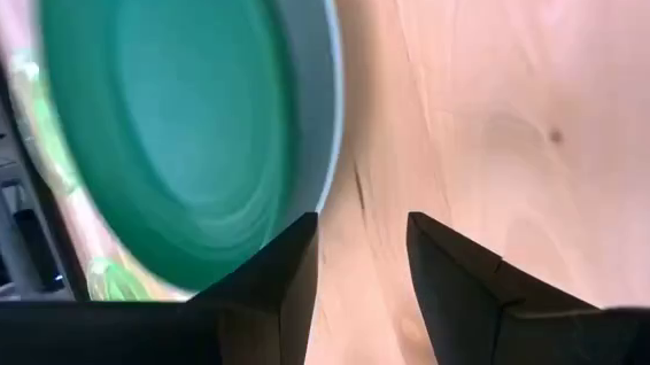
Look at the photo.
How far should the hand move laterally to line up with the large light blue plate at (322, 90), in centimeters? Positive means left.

+1.3

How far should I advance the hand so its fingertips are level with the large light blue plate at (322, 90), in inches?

2.9

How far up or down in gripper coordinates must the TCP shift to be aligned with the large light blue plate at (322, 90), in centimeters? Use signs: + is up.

+2.8

